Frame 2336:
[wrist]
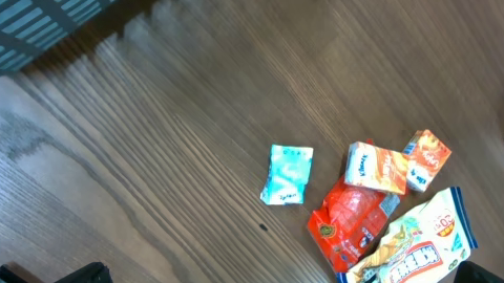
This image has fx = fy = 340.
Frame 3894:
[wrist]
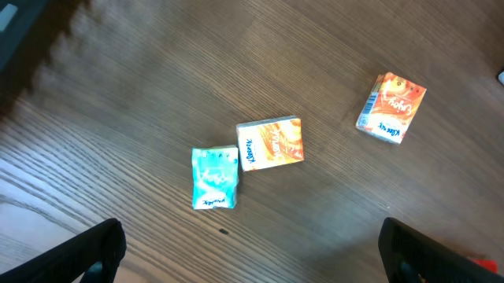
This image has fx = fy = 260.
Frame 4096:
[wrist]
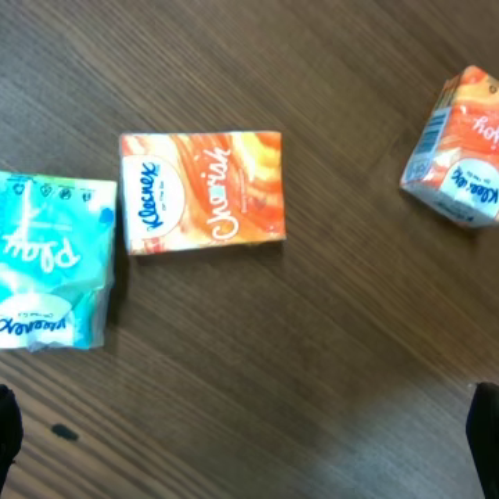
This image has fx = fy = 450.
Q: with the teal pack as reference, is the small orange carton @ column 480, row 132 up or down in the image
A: Up
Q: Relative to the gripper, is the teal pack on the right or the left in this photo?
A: Left
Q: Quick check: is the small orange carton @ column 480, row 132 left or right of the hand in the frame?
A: Right
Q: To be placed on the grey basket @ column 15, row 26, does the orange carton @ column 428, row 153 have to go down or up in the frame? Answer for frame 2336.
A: Up
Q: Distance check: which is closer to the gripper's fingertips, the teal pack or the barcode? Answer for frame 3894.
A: The teal pack
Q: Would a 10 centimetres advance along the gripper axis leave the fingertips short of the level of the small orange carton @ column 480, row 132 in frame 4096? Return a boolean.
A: True
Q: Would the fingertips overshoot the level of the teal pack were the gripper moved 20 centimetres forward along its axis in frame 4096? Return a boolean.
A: True
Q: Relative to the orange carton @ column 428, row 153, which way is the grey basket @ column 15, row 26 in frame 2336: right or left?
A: Left
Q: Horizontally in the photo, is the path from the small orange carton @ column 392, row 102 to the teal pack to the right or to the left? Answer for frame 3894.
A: Left
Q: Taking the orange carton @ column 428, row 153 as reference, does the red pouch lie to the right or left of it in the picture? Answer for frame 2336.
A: Left
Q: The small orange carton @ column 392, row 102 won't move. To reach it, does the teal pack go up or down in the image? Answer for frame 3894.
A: Up
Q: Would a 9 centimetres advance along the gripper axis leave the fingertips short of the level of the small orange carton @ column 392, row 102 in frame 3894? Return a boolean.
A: True
